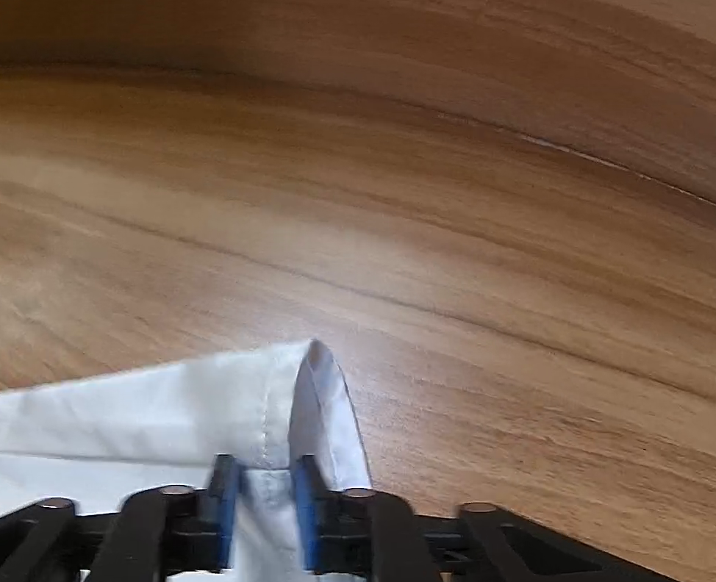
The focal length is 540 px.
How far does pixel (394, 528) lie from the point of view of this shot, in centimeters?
The depth is 8.1 centimeters.

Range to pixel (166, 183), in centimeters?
Its depth is about 26.2 centimeters.

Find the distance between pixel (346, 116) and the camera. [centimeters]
The camera is 27.0 centimeters from pixel (346, 116).

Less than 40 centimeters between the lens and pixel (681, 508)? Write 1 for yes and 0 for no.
1

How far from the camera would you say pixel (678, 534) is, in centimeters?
Looks like 14.9 centimeters.

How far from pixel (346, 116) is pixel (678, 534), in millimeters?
I'd say 235 millimeters.

